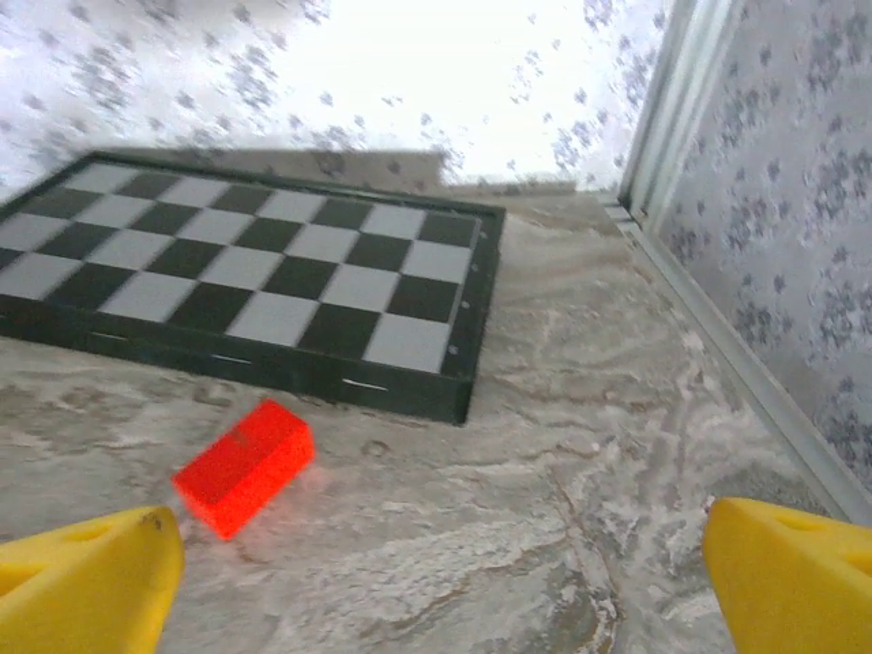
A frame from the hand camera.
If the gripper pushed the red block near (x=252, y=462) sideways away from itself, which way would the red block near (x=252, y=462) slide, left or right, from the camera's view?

Left.

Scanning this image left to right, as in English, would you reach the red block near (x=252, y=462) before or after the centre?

Before.

